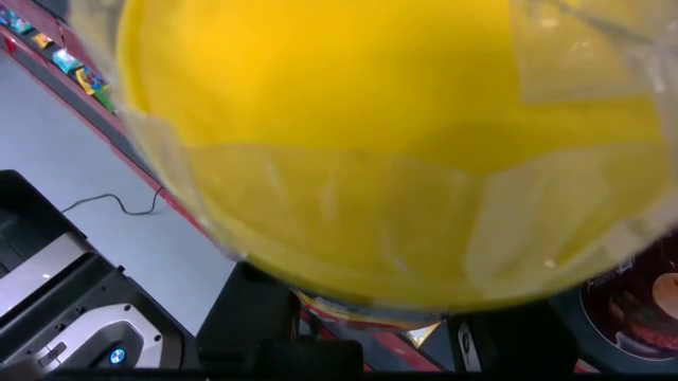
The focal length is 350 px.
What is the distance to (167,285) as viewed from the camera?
4.122 ft

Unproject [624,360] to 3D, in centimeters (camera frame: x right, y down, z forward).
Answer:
(18.6, 10.8, 22.4)

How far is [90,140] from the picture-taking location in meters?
1.55

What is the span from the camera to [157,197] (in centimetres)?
142.5

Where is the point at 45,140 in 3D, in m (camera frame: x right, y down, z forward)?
(-1.298, -0.235, 1.548)

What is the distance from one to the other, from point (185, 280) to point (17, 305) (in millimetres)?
877

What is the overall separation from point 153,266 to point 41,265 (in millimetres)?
934

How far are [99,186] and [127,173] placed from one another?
12.1cm

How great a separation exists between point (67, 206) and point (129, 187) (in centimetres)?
24.5

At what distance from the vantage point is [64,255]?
447 mm

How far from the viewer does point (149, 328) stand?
405 millimetres

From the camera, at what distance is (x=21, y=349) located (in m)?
0.40

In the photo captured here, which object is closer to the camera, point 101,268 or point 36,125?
point 101,268

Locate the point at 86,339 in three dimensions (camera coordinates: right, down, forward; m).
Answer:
(-0.288, 0.169, 0.401)

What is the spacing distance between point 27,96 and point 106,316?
179.0cm

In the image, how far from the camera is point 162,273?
1.28 meters

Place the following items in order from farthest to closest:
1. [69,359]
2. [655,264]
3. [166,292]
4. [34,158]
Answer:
1. [34,158]
2. [166,292]
3. [69,359]
4. [655,264]

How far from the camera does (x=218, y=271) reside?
1.25 meters

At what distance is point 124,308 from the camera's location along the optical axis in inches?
16.55

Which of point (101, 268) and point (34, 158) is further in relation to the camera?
point (34, 158)

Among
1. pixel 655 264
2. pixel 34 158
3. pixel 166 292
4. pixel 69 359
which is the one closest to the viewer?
pixel 655 264

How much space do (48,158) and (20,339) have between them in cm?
145.2
